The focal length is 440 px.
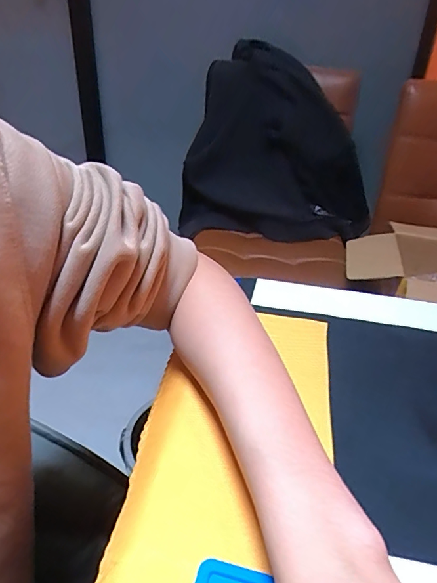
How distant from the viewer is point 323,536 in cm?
17.5

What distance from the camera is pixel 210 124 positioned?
51.19 inches

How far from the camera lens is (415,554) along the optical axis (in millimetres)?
217

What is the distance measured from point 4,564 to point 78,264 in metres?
0.232

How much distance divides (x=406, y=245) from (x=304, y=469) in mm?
898

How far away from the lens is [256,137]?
1202 millimetres

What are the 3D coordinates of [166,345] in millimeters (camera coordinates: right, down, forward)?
(-164, 172, 1404)

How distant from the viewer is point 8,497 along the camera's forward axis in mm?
294

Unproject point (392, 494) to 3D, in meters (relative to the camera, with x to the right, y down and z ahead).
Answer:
(0.099, 0.116, 0.252)

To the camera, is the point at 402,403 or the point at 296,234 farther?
the point at 296,234

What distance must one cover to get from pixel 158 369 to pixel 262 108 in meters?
0.814

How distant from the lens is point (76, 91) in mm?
1595

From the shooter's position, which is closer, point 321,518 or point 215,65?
point 321,518

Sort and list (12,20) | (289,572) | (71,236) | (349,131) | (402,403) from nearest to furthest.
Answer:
(289,572) → (71,236) → (402,403) → (349,131) → (12,20)

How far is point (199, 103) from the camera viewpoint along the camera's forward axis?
4.302 ft

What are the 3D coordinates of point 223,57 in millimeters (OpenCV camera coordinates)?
(14, -647, 1221)

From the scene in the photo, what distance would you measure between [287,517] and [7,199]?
19.6 cm

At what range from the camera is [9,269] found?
22.5 cm

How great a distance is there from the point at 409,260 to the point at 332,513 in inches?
36.18

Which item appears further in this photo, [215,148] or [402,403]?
[215,148]

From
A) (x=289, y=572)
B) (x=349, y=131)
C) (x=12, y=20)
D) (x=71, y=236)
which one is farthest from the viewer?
(x=12, y=20)

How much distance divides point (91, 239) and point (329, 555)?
19.2 centimetres

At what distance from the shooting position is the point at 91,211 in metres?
0.256
